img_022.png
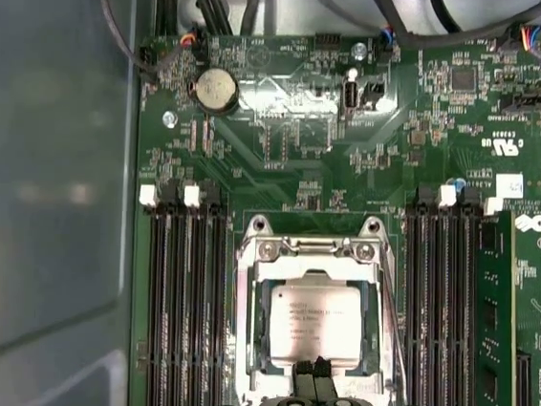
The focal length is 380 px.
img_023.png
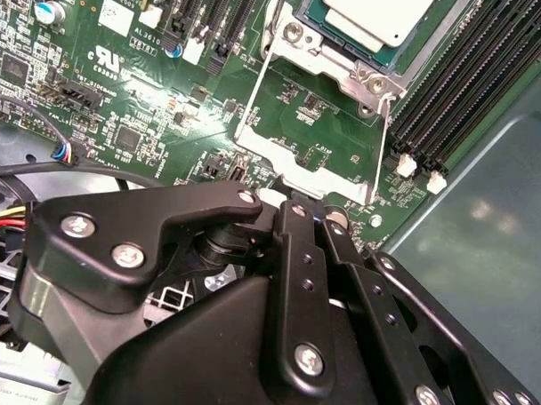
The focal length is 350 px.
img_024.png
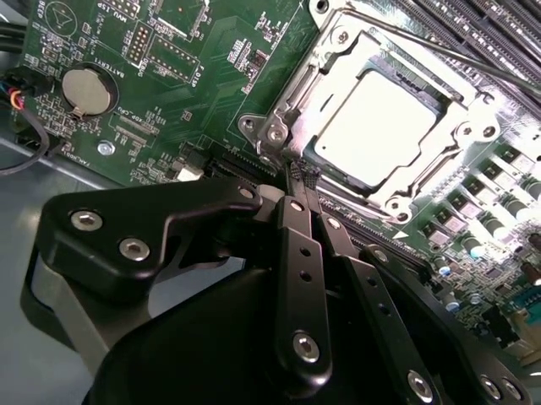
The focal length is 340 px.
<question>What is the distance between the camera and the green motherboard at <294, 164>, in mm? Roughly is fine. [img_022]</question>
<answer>About 188 mm</answer>
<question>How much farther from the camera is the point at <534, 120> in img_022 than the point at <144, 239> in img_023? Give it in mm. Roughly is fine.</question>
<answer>105 mm</answer>
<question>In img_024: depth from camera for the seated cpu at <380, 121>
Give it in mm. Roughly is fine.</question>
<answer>About 143 mm</answer>
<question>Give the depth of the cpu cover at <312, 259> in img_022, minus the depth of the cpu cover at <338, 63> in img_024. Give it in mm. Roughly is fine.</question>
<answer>46 mm</answer>
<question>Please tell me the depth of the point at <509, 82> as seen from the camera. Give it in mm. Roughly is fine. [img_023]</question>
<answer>About 168 mm</answer>
